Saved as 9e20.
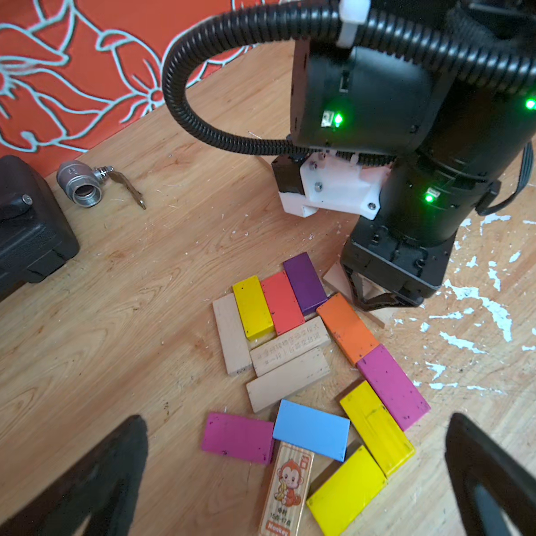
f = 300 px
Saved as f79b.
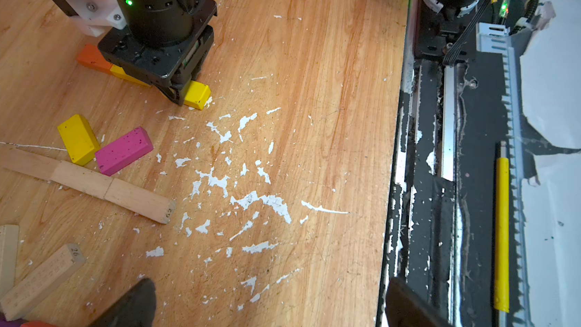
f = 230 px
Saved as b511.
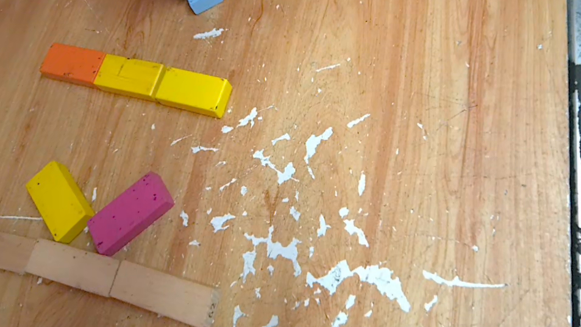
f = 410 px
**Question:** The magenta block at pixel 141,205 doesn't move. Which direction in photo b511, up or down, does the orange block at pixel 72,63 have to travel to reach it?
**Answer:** Down

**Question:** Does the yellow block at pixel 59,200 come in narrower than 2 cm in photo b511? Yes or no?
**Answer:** No

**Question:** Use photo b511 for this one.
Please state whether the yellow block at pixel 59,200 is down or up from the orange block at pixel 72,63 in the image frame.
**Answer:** Down

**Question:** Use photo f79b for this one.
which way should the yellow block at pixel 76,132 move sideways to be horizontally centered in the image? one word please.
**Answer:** Right

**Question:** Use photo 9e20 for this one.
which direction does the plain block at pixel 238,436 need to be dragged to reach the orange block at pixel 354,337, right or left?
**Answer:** Right

